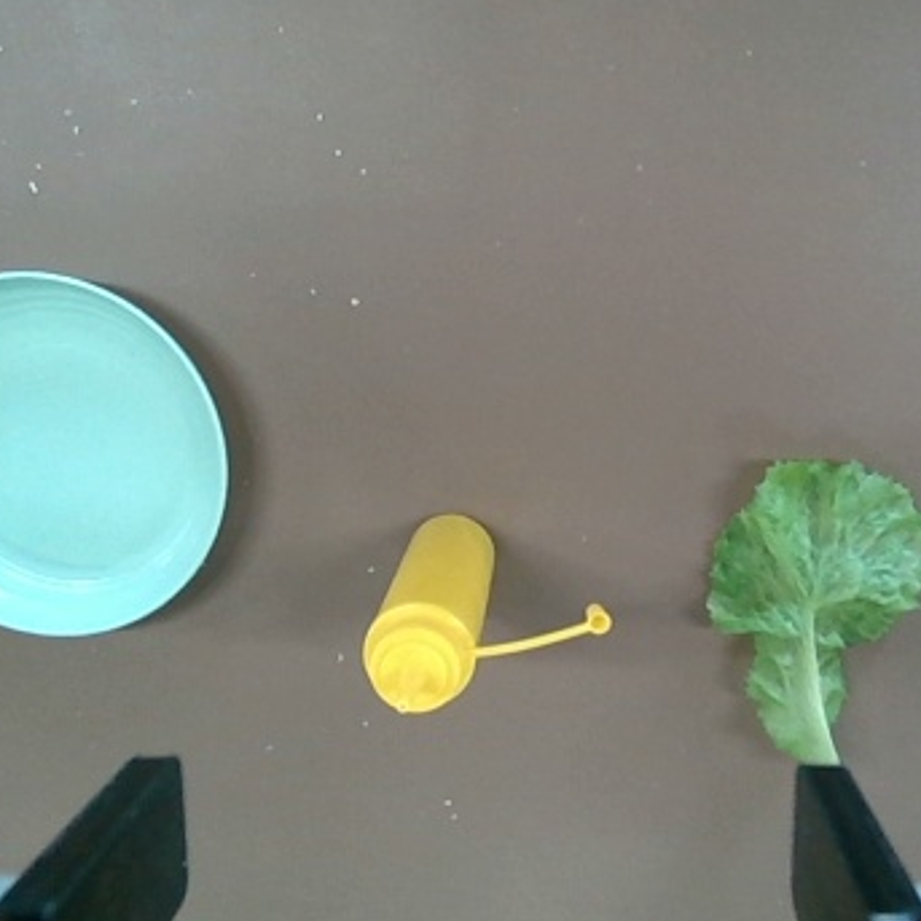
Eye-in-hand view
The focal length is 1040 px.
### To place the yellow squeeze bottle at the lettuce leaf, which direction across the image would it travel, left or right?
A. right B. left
A

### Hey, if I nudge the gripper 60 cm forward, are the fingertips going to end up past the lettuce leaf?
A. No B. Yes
B

